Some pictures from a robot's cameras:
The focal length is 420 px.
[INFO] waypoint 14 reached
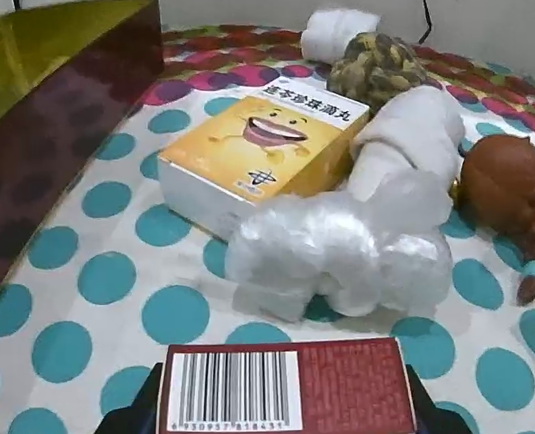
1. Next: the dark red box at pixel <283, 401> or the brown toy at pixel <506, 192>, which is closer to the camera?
Depth-wise, of the dark red box at pixel <283, 401> and the brown toy at pixel <506, 192>, the nearer is the dark red box.
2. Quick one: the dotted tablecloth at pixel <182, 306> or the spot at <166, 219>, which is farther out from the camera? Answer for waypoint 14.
For the spot at <166, 219> versus the dotted tablecloth at pixel <182, 306>, the deeper object is the spot at <166, 219>.
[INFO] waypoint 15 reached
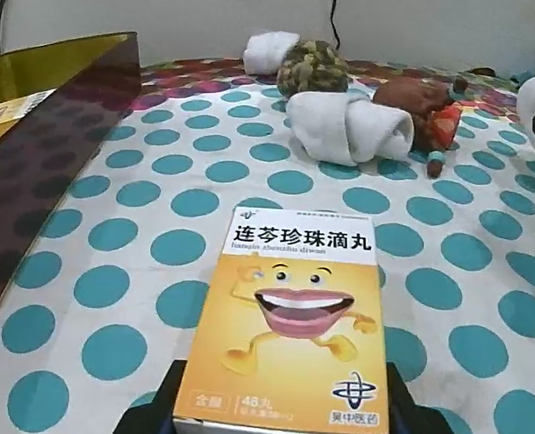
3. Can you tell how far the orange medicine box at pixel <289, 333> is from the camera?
The depth of the orange medicine box at pixel <289, 333> is 10.6 centimeters.
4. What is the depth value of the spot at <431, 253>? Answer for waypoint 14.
The estimated depth of the spot at <431, 253> from the camera is 11.5 centimeters.
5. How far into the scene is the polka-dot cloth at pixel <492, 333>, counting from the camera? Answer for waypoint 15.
Measured from the camera, the polka-dot cloth at pixel <492, 333> is 14.0 centimeters away.
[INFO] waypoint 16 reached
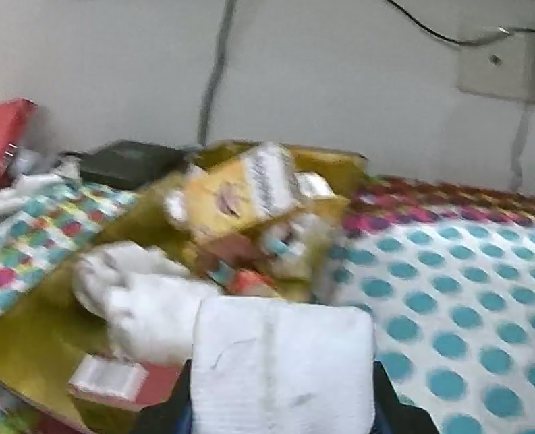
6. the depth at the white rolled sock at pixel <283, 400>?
The distance from the camera to the white rolled sock at pixel <283, 400> is 9.0 centimeters.
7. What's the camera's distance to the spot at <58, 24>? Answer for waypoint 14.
The range from the camera to the spot at <58, 24> is 26.5 centimeters.
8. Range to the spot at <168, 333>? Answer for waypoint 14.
From where the picture was taken, the spot at <168, 333> is about 13.6 centimeters away.
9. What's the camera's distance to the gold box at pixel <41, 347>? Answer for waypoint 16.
The picture puts the gold box at pixel <41, 347> at a depth of 21.8 centimeters.
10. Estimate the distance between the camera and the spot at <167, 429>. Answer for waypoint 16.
Relative to the camera, the spot at <167, 429> sits at a depth of 7.9 centimeters.
